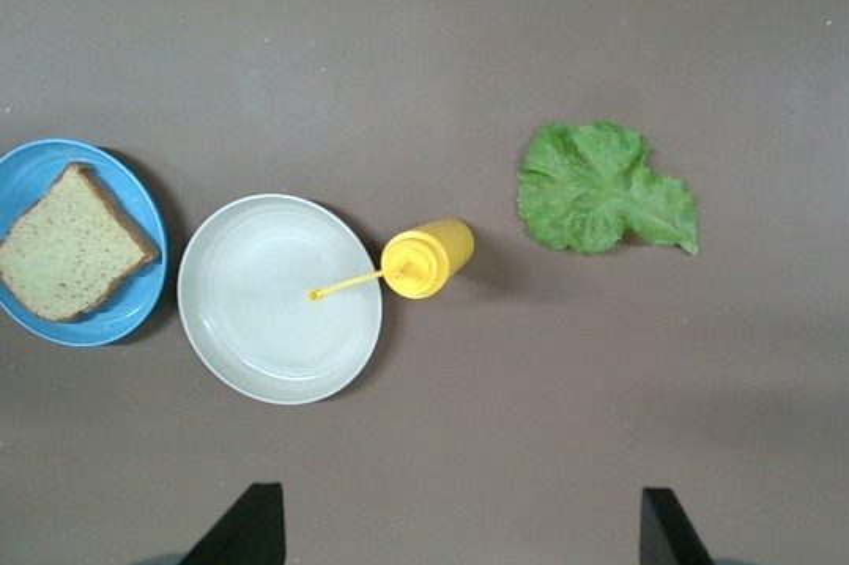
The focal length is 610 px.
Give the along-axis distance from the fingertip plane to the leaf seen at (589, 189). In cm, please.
37.2 cm
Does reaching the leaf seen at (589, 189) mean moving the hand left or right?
right
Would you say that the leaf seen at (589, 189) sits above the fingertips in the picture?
yes
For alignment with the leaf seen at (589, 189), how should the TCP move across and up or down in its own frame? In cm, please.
right by 8.4 cm, up by 9.4 cm
